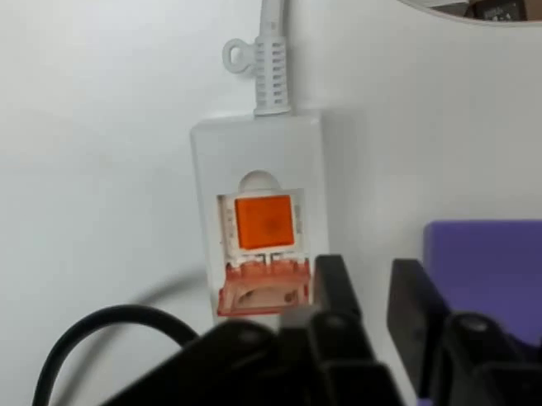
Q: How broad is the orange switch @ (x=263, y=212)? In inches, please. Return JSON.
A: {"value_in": 0.8}
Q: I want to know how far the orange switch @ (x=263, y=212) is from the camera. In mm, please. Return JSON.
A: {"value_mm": 238}
